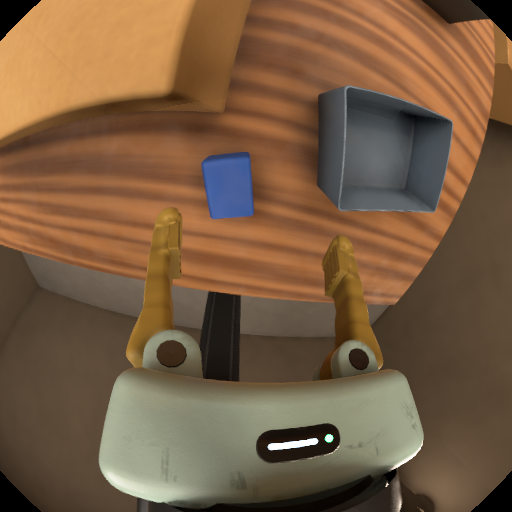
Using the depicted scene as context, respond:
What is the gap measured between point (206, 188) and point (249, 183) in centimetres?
5.0

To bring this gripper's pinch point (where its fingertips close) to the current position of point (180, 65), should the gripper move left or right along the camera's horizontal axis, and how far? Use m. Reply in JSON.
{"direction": "left", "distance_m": 0.032}

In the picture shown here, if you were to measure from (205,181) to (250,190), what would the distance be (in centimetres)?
5.2

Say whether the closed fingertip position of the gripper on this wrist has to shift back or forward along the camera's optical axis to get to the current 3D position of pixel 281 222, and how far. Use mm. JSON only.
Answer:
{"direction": "forward", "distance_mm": 159}

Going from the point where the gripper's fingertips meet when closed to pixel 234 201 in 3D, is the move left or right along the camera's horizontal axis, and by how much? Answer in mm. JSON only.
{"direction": "left", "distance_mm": 26}

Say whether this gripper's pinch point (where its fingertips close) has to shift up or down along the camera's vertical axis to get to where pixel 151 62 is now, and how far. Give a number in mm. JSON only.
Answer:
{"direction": "up", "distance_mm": 63}

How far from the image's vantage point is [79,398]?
86.1 cm

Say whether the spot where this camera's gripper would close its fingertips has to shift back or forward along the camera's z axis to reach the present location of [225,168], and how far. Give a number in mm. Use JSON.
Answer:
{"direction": "forward", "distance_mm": 68}

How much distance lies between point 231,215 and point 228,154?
2.96 inches

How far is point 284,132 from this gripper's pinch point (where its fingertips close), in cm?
16.5

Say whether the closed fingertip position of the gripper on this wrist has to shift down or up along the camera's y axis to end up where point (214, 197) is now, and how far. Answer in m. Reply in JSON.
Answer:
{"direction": "up", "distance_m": 0.056}

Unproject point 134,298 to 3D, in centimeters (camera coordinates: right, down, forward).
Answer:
(-104.2, 36.5, 148.4)

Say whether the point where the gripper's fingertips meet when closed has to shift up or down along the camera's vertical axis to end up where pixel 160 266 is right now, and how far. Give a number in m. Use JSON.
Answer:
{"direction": "down", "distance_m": 0.017}

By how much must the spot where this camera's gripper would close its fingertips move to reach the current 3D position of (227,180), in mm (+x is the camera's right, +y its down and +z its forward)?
(-33, -72, 77)

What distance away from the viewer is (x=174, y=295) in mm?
1454

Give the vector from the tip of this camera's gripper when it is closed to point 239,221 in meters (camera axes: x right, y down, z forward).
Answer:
(-0.025, -0.038, 0.156)

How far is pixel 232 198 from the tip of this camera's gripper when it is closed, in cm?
10.9

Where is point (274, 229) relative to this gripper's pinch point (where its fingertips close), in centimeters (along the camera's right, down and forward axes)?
(2.7, -2.8, 16.6)

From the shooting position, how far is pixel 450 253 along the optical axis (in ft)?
3.385

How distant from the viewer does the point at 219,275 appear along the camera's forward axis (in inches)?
14.00
